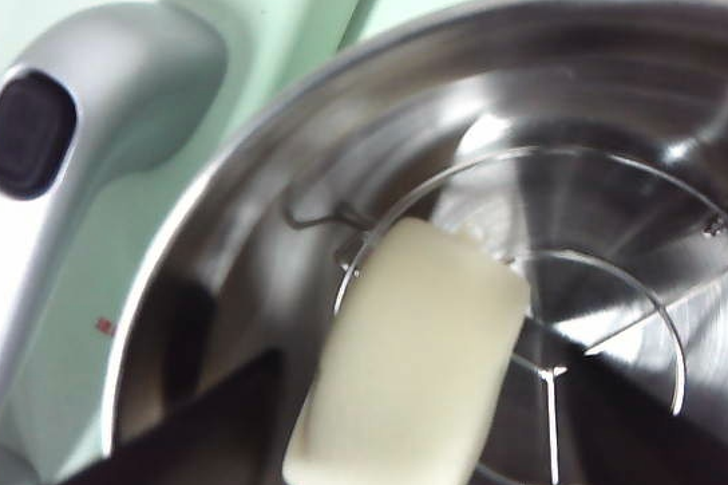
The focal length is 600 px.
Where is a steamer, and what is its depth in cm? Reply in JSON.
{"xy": [625, 78], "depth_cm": 11.1}
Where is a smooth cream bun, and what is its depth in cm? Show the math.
Location: (424, 306)
Edge pixels: (323, 351), (493, 412)
Apparent span = √((493 - 323)² + (412 - 351)²) = 181 px
Actual span ≈ 3.3 cm
Depth = focal length · actual span / apparent span = 600 · 3.3 / 181 = 10.9 cm
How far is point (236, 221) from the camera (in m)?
0.099
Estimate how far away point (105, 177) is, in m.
0.117
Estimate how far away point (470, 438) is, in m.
0.109
